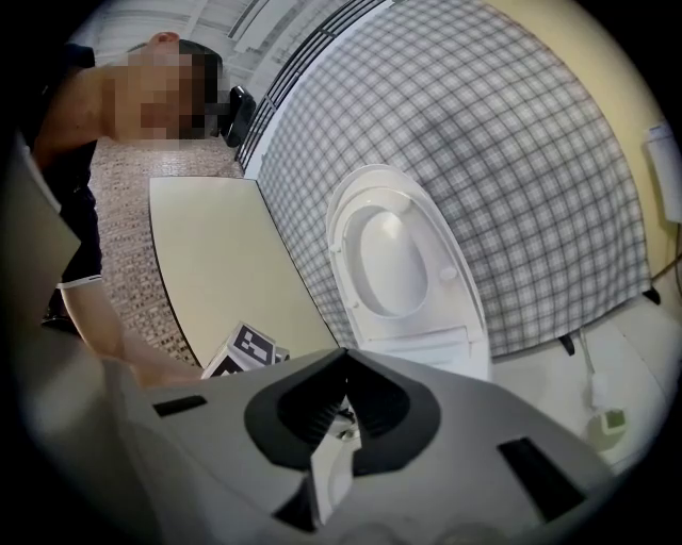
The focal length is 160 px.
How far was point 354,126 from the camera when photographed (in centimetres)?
51.0

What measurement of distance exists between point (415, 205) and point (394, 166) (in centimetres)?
29.9

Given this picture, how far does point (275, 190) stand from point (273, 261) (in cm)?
50.7

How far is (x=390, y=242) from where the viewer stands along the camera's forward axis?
17.06 inches

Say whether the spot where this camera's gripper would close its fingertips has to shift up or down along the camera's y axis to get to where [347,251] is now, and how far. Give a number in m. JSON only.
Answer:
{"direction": "up", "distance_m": 0.119}

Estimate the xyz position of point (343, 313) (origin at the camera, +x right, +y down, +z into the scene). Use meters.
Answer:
(0.013, 0.256, 1.009)

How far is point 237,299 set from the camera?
32.10 inches

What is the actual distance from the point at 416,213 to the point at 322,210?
0.58m

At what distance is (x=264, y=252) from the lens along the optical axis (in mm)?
1029

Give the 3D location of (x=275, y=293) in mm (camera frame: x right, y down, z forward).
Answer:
(-433, 130, 1003)

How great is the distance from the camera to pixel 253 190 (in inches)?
42.65

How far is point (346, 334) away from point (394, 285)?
2.465 ft

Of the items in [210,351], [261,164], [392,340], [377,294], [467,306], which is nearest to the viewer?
[467,306]

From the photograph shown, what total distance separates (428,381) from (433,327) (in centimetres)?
35.7

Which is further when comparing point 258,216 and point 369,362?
point 258,216

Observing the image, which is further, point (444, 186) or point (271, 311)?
point (271, 311)

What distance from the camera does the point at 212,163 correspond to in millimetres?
2100

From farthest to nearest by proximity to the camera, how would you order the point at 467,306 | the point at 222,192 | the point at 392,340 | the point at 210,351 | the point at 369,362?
the point at 222,192
the point at 210,351
the point at 392,340
the point at 467,306
the point at 369,362

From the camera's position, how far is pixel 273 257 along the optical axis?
42.10 inches

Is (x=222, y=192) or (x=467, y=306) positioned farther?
(x=222, y=192)

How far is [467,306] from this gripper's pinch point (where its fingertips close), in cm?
33.3

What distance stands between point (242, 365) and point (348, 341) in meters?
1.05

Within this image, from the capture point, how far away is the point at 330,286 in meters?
0.99

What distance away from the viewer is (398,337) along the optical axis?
0.42 meters

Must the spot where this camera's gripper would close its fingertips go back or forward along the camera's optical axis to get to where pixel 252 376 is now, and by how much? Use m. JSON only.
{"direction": "back", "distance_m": 0.042}

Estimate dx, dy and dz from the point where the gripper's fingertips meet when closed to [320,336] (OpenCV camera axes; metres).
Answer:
(-0.153, 0.420, 1.039)

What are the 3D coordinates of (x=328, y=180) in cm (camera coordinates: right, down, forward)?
(-6.1, -44.0, 69.5)
